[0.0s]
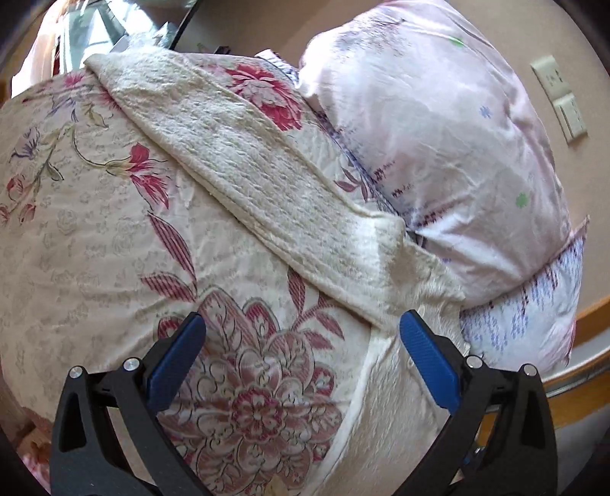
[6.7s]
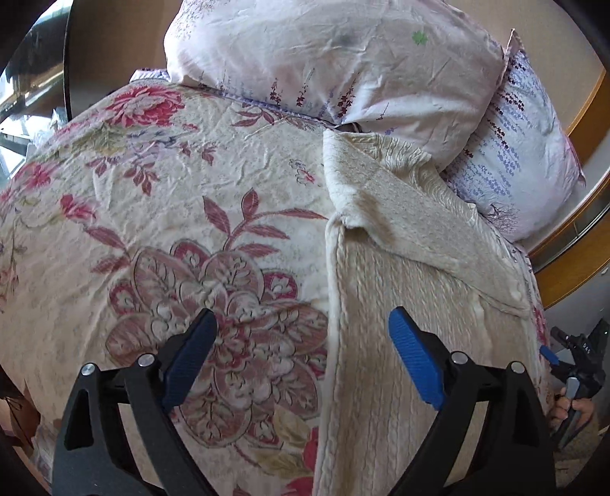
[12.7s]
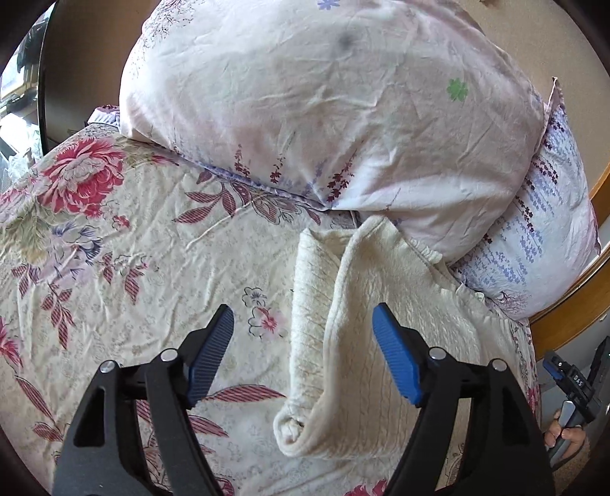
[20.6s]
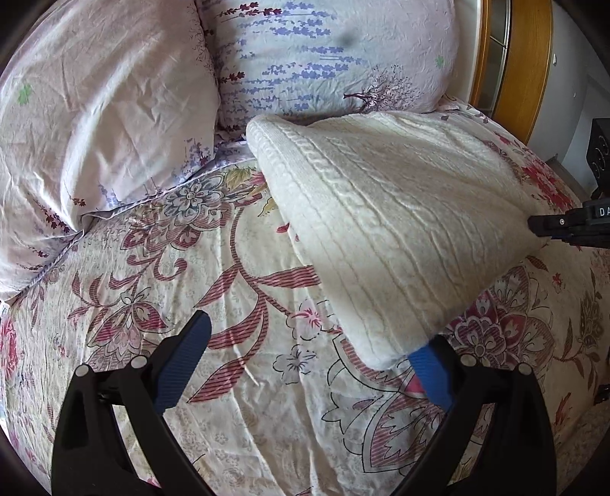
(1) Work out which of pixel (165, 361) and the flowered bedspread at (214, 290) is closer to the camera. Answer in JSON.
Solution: {"value": "pixel (165, 361)"}
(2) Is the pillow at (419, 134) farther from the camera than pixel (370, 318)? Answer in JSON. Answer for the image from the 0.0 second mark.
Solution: {"value": true}
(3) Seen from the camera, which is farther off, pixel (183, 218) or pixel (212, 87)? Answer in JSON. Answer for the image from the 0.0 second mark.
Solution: {"value": "pixel (212, 87)"}
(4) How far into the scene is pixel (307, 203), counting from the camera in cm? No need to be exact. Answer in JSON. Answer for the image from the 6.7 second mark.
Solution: {"value_cm": 21}
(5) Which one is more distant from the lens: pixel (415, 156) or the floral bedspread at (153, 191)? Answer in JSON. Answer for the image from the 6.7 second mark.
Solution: {"value": "pixel (415, 156)"}
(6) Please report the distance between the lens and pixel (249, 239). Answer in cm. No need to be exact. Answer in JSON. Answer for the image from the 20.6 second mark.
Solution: {"value_cm": 18}
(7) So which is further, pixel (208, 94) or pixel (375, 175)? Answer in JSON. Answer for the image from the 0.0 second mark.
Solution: {"value": "pixel (375, 175)"}
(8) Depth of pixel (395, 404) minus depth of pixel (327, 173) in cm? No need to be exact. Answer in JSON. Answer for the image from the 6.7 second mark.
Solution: {"value_cm": -11}
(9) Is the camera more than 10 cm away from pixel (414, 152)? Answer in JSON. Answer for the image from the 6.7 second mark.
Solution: {"value": true}
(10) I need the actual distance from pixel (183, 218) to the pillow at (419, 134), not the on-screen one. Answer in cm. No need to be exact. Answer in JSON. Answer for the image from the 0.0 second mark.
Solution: {"value_cm": 26}
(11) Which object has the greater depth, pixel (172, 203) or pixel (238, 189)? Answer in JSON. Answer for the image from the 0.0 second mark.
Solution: {"value": "pixel (238, 189)"}
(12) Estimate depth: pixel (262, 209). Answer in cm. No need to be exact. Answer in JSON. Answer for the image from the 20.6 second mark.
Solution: {"value_cm": 20}
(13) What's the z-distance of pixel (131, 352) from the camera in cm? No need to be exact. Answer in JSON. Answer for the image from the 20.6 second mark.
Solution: {"value_cm": 12}
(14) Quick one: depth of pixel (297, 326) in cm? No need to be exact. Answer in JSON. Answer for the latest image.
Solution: {"value_cm": 14}
